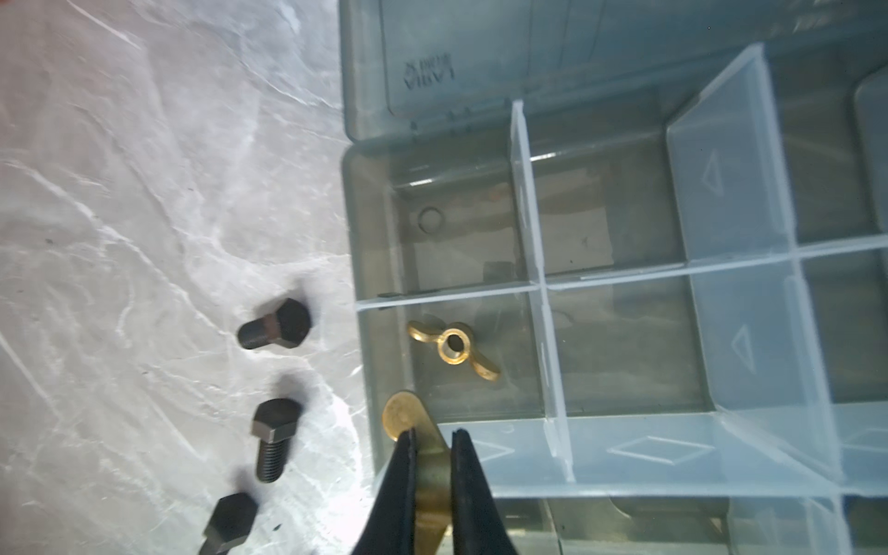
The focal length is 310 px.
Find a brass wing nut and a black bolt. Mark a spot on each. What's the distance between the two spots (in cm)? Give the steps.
Brass wing nut: pixel (454, 340), depth ≈ 16.4 cm
Black bolt: pixel (275, 417), depth ≈ 17.4 cm
Offset across the image ≈ 10.8 cm
Depth offset = 17.4 - 16.4 = 1.0 cm
Straight-line distance = √(offset across the image² + depth offset²) = √(10.8² + 1.0²) = 10.8 cm
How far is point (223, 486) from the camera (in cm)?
20.2
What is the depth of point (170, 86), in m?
0.218
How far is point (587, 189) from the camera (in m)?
0.158
